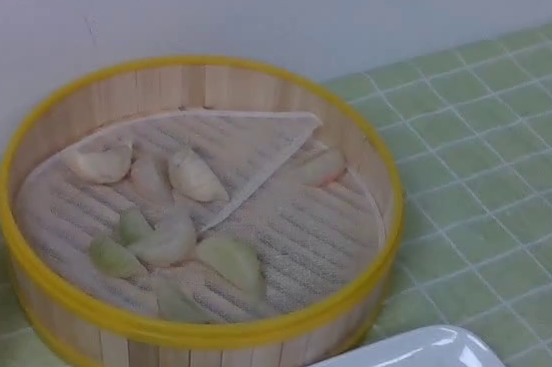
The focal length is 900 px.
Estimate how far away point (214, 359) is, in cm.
51.9
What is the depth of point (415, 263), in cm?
65.2
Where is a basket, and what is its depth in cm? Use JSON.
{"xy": [166, 360], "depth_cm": 52.1}
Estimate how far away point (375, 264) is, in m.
0.549
